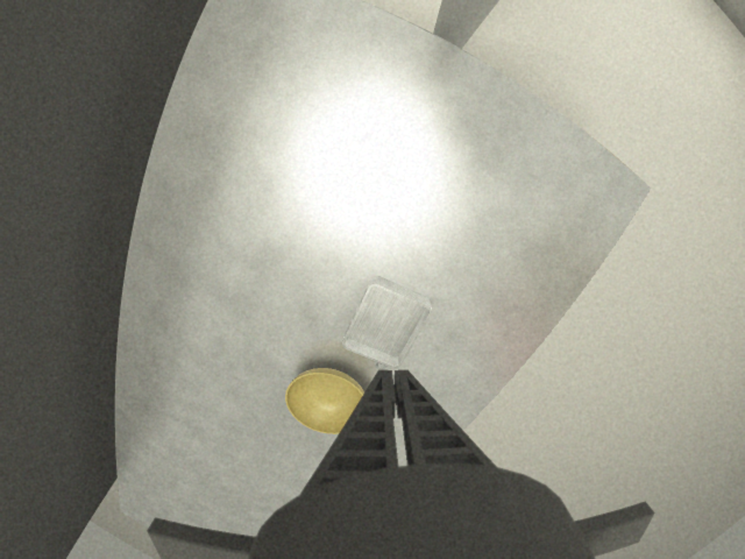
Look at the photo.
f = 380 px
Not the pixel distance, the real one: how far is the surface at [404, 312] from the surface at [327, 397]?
around 210 mm
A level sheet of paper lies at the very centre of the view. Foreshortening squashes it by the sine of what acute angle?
around 65 deg
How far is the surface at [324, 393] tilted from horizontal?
around 0 deg
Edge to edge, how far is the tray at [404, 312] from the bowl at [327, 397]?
around 42 mm
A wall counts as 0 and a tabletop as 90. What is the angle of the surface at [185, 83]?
around 90 deg
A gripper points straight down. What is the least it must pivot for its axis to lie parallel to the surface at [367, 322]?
around 90 deg
